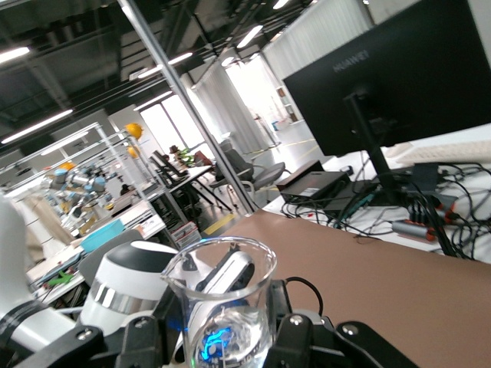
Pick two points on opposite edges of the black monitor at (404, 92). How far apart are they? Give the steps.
Physical size ≈ 31.1 cm
Endpoints: (368, 30), (429, 136)
Size in the image = sqrt((429 - 368)^2 + (136 - 30)^2) = 122 px
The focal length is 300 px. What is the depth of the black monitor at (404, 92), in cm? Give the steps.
Depth = focal length * physical size / size in the image = 300 * 31.1 / 122 = 76.5 cm
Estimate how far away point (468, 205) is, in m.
0.669
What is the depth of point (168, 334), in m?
0.123
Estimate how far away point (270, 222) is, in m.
1.148
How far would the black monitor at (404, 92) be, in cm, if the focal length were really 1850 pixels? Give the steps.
Depth = focal length * physical size / size in the image = 1850 * 31.1 / 122 = 471.6 cm
